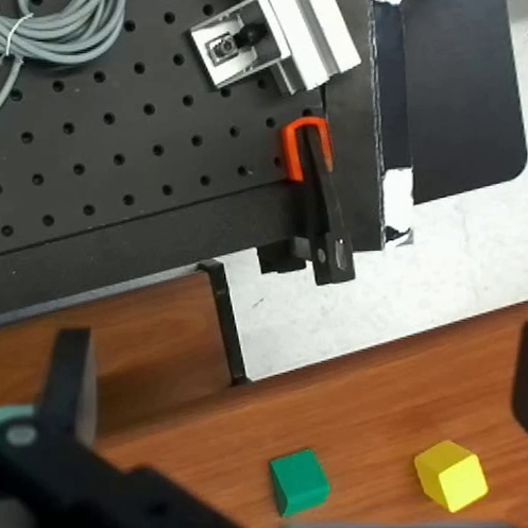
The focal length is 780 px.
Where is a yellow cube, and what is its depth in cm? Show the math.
Location: (452, 476)
Edges: (423, 491), (479, 459)
Size in the image = sqrt((479 - 423)**2 + (491 - 459)**2) = 64 px
Physical size ~ 4.2 cm
Distance = focal length * physical size / size in the image = 780 * 4.2 / 64 = 51.2 cm
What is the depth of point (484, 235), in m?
1.39
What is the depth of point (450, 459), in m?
0.50
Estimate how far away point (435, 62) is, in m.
0.51
